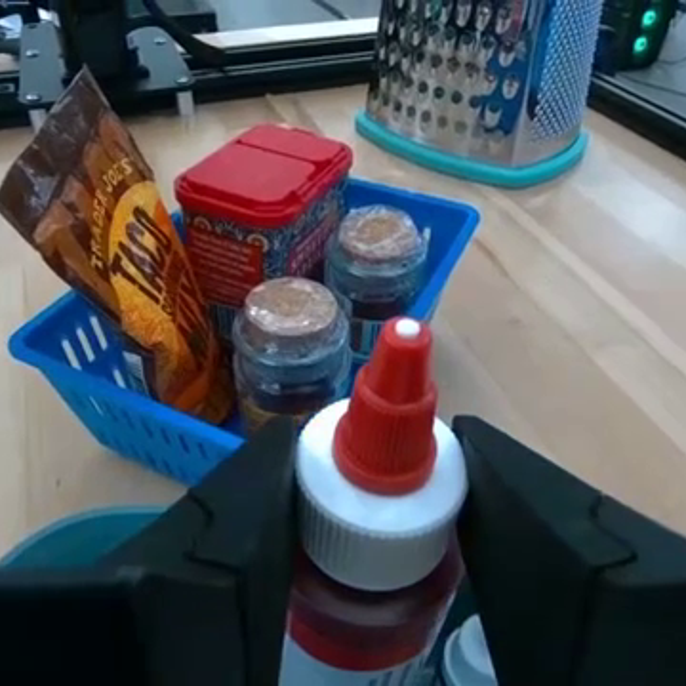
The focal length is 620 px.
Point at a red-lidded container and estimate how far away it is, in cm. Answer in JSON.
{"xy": [258, 193], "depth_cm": 21.1}
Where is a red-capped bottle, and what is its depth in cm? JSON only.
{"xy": [382, 475], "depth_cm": 8.8}
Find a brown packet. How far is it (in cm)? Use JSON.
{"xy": [77, 199], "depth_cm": 16.8}
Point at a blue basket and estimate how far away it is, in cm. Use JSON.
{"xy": [67, 343], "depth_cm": 21.2}
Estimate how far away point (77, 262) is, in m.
0.16
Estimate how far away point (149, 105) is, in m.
0.47
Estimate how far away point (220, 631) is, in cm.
5.3
